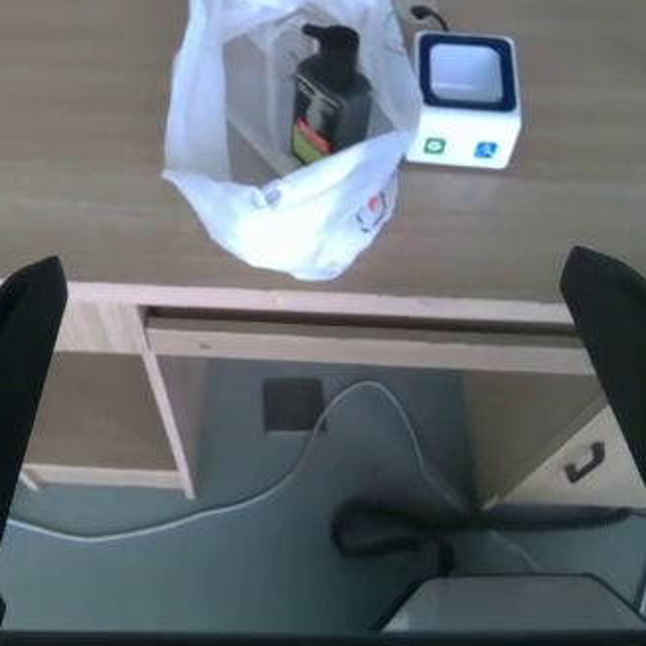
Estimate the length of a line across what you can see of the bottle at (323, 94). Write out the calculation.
Physical size ≈ 6.2 cm
Edge pixels: (296, 92), (371, 98)
Apparent size = √((371 − 296)² + (98 − 92)²) = 75 px
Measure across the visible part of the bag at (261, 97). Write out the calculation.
Physical size ≈ 19.9 cm
Edge pixels: (172, 79), (416, 130)
Apparent size = √((416 − 172)² + (130 − 79)²) = 249 px
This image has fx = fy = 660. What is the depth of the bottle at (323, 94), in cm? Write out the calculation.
Distance = focal length × physical size ÷ apparent size = 660 × 6.2 ÷ 75 = 54.6 cm
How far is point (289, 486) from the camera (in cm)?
113.7
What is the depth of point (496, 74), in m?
0.574
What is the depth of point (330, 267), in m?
0.500
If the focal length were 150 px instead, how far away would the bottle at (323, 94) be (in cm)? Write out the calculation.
Distance = focal length × physical size ÷ apparent size = 150 × 6.2 ÷ 75 = 12.4 cm
